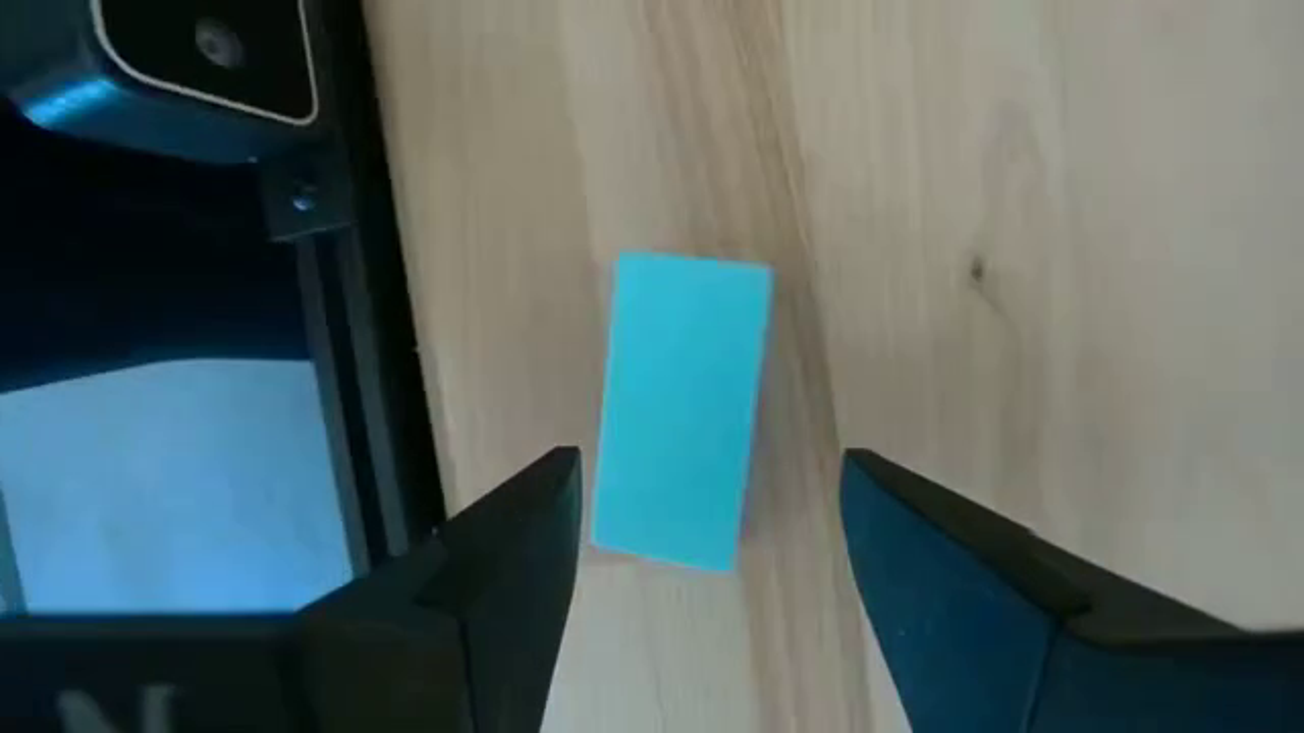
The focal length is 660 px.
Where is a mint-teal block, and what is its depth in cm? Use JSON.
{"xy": [685, 408], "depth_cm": 12.9}
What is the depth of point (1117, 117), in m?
0.116
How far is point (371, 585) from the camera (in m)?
0.061
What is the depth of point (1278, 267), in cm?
11.2
